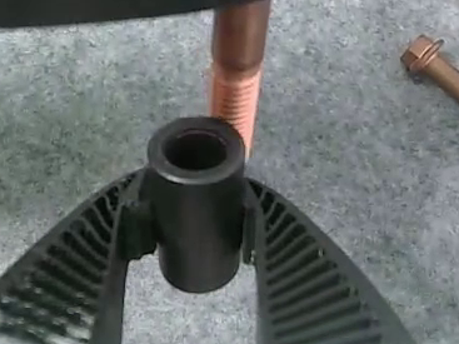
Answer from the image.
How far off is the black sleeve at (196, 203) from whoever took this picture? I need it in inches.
4.2 in.
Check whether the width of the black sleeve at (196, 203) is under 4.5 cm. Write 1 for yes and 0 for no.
1
